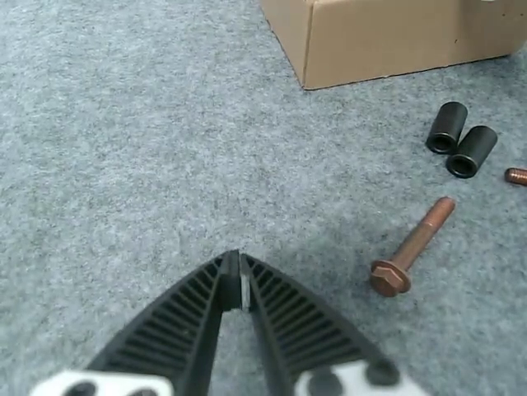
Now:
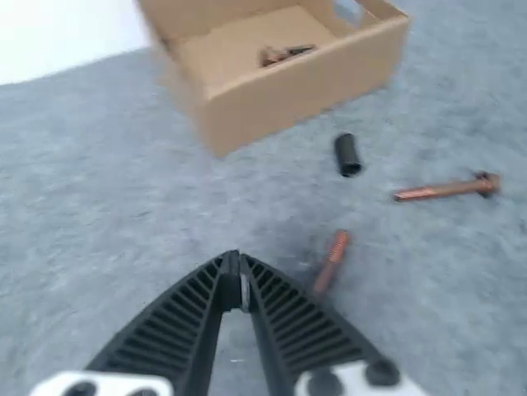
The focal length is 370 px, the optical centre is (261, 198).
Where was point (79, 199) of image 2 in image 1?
[146, 102]
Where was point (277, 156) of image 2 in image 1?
[375, 104]
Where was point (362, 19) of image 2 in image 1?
out of view
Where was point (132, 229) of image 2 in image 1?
[198, 144]
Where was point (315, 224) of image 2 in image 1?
[412, 185]
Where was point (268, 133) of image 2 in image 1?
[369, 77]
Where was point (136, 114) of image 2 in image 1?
[222, 32]
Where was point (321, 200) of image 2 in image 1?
[422, 161]
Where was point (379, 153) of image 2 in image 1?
[497, 125]
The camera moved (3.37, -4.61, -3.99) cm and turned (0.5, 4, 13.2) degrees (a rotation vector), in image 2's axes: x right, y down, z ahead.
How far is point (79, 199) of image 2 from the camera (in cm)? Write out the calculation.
Same point in image 1: (146, 102)
Lens distortion: small
Corrected for the turn = (146, 102) rotated by (-0.5, -4, -13.2) degrees = (98, 135)
Disparity in y = 135 - 199 = -64 px
Pixels from centre = 135 - 198 = -63 px
Depth = (focal length × move down - pixels from centre × move ahead) / disparity = (370 × (-4.61) - (-63) × (-3.99)) / (-64) = (-1705.7 - 251.37) / (-64) = -1957.07 / (-64) = 30.6 cm
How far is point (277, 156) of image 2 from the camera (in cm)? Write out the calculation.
Same point in image 1: (375, 104)
Lens distortion: small
Corrected for the turn = (375, 104) rotated by (-0.5, -4, -13.2) degrees = (324, 89)
Disparity in y = 89 - 156 = -67 px
Pixels from centre = 89 - 198 = -109 px
Depth = (focal length × move down - pixels from centre × move ahead) / disparity = (370 × (-4.61) - (-109) × (-3.99)) / (-67) = (-1705.7 - 434.91) / (-67) = -2140.61 / (-67) = 31.9 cm
